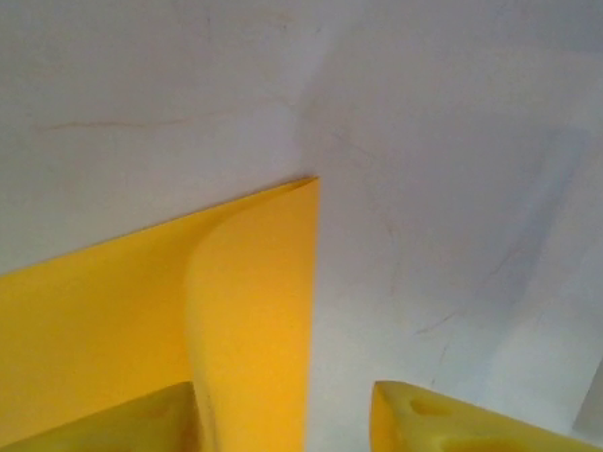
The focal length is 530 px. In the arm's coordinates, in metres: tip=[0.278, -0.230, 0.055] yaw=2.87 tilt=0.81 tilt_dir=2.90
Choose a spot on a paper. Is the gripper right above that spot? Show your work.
Paper: pixel (201, 299)
Spot straight below the gripper: (163, 319)
Error right in the picture ≈ 0.010 m
Error up in the picture ≈ 0.000 m
Picture right, in the arm's axes = (cos(yaw), sin(yaw)) = (cos(2.87), sin(2.87)) = (-0.963, 0.268)
Picture up, in the arm's axes = (-sin(yaw), cos(yaw)) = (-0.268, -0.963)
Move = error right × picture right + error up × picture up = 0.010 × (-0.963, 0.268) + 0.000 × (-0.268, -0.963) = (-0.010, 0.003) m
Target = tip + move = (0.278, -0.230) + (-0.010, 0.003) = (0.268, -0.227) m
Distance to move = √((-0.010)² + 0.003²) = 0.010 m
Lined up (within 0.02 m)? 0.010 < 0.02, so yes
